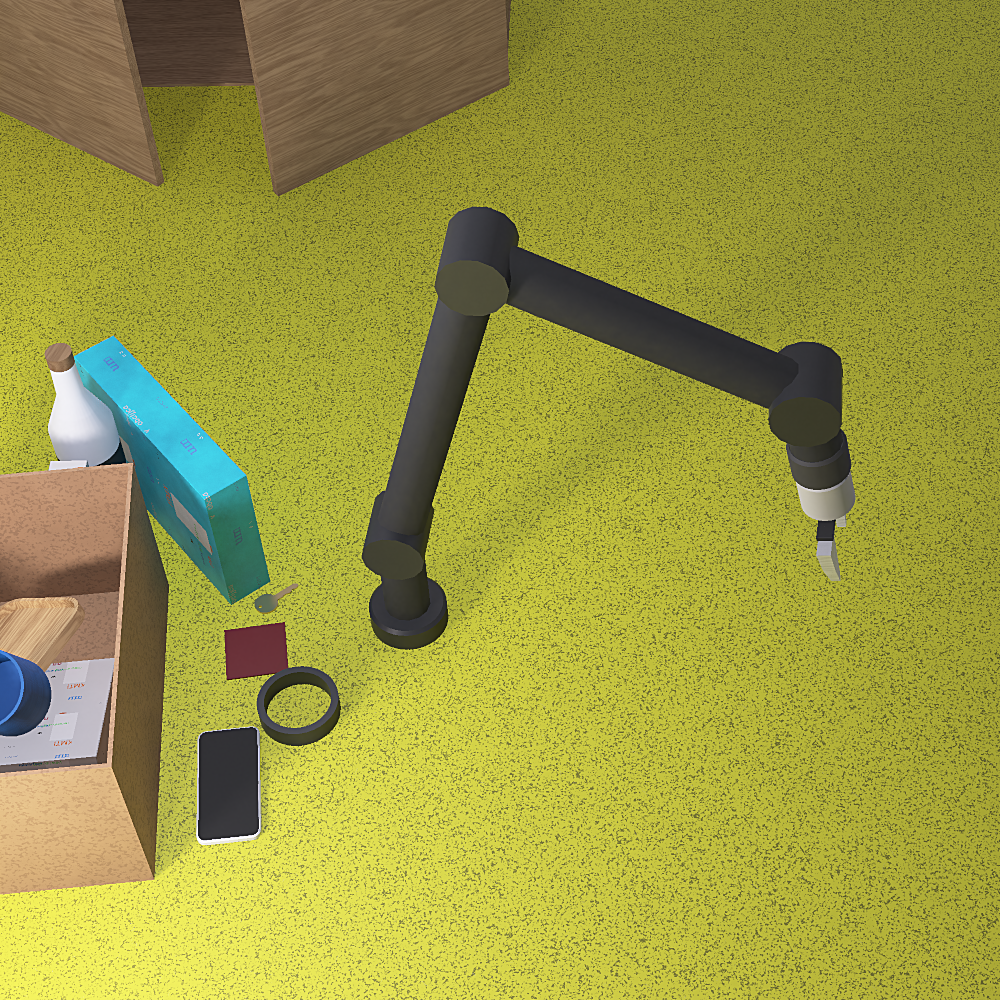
What distance separates the tile at pixel (255, 651) from the camera? I need it in centimetres. Answer in a sentence.
=> The distance between the camera and the tile at pixel (255, 651) comes out to 210 cm.
How far does pixel (223, 537) lie from the point of view of this shot? I need it in centimetres. Answer in a sentence.
=> The distance from the camera to pixel (223, 537) is 206 cm.
Range to the phone at pixel (229, 786)? I need it in centimetres. Answer in a sentence.
=> In this image, the depth of the phone at pixel (229, 786) is roughly 197 cm.
Which is closest to the camera between pixel (787, 369) and the key at pixel (272, 600)? Answer in a sentence.
=> Between pixel (787, 369) and the key at pixel (272, 600), the one closer to the camera is pixel (787, 369).
